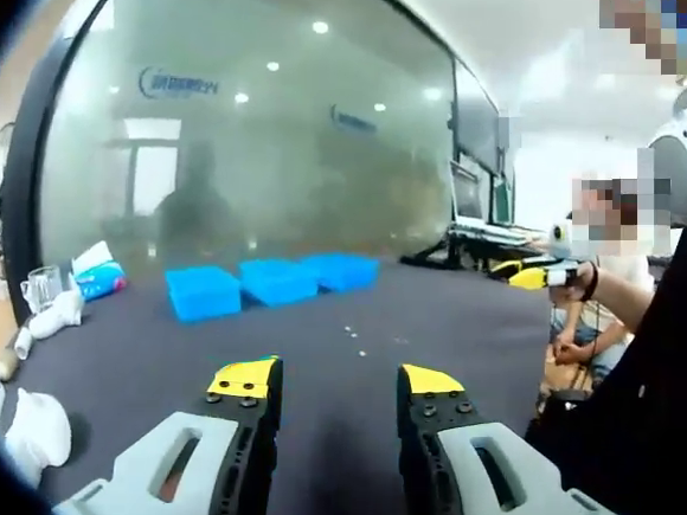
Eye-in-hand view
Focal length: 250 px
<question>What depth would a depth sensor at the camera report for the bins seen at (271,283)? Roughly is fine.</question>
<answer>about 43 centimeters</answer>
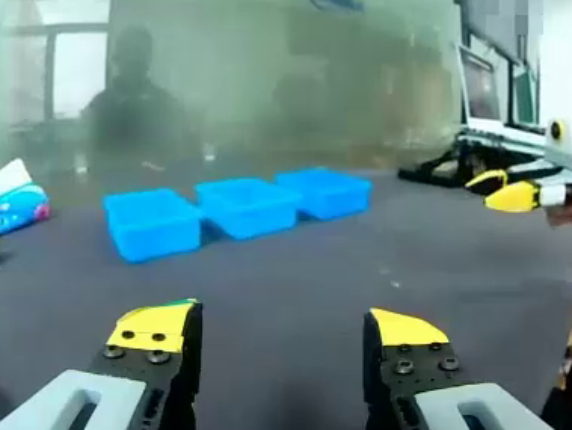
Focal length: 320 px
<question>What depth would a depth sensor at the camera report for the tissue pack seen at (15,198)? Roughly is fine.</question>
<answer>about 40 centimeters</answer>
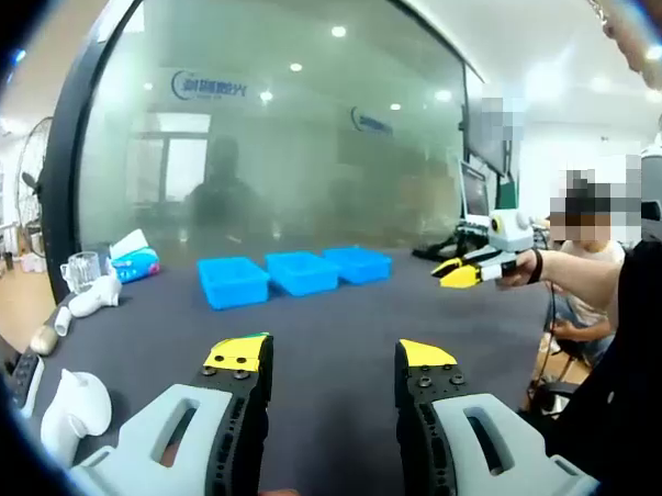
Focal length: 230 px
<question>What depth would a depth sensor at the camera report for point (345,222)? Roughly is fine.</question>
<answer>about 86 centimeters</answer>
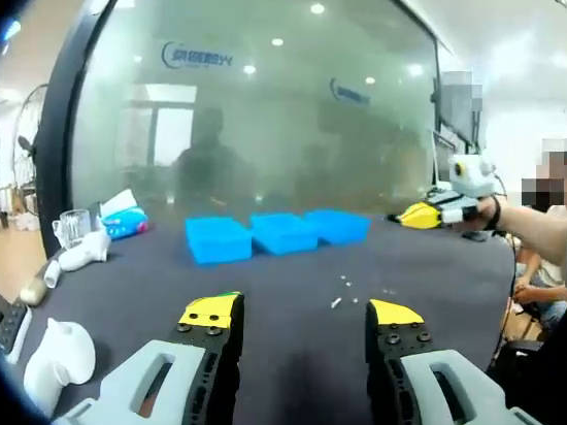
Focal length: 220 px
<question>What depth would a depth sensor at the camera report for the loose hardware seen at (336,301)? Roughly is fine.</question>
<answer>about 29 centimeters</answer>
